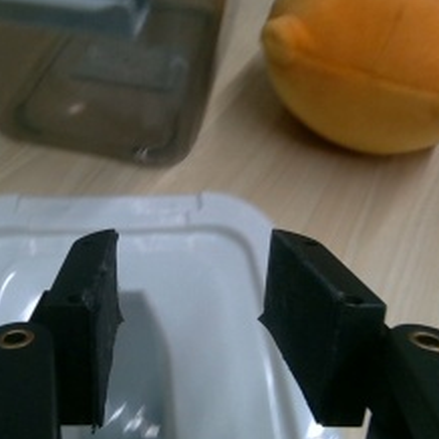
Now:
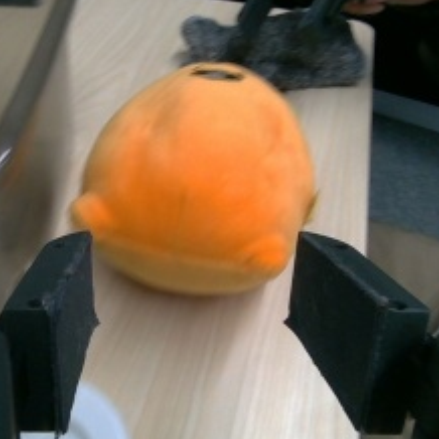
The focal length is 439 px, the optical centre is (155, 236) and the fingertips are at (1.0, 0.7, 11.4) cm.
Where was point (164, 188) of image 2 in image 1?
[379, 3]
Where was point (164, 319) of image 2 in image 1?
[322, 170]
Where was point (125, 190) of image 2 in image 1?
[331, 8]
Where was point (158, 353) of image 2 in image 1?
[314, 198]
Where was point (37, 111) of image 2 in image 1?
out of view
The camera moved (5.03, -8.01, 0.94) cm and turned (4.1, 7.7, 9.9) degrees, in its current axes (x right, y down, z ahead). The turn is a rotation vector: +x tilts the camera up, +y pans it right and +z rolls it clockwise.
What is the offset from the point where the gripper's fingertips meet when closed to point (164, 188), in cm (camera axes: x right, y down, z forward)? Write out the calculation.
Match in image 1: (379, 3)
Lens distortion: small
With the camera's turn undone = (379, 3) rotated by (-4.1, -7.7, -9.9) degrees = (267, 25)
Shift in y = 25 - 188 = -163 px
Pixels from centre = 25 - 236 = -211 px
Depth = (focal length · move down - pixels from centre · move ahead) / shift = (439 · (-8.01) - (-211) · 0.94) / (-163) = (-3516.39 - (-198.34)) / (-163) = -3318.05 / (-163) = 20.4 cm
Right of the camera = (x - centre x) · depth / focal length = (164 - 155) · 20.4 / 439 = 0.4 cm
Down from the camera = (y - centre y) · depth / focal length = (188 - 236) · 20.4 / 439 = -2.2 cm
From the fingertips = (right, down, depth) - fingertips = (0.4, -2.2, 20.4) - (1.0, 0.7, 11.4) = (-0.6, -2.9, 9.0) cm
Between the fingers? no
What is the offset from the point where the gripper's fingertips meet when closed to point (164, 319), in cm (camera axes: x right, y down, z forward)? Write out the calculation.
Match in image 1: (322, 170)
Lens distortion: small
With the camera's turn undone = (322, 170) rotated by (-4.1, -7.7, -9.9) degrees = (246, 182)
Shift in y = 182 - 319 = -137 px
Pixels from centre = 182 - 236 = -54 px
Depth = (focal length · move down - pixels from centre · move ahead) / shift = (439 · (-8.01) - (-54) · 0.94) / (-137) = (-3516.39 - (-50.76)) / (-137) = -3465.63 / (-137) = 25.3 cm
Right of the camera = (x - centre x) · depth / focal length = (164 - 155) · 25.3 / 439 = 0.5 cm
Down from the camera = (y - centre y) · depth / focal length = (319 - 236) · 25.3 / 439 = 4.8 cm
From the fingertips = (right, down, depth) - fingertips = (0.5, 4.8, 25.3) - (1.0, 0.7, 11.4) = (-0.5, 4.1, 13.9) cm
Between the fingers? no
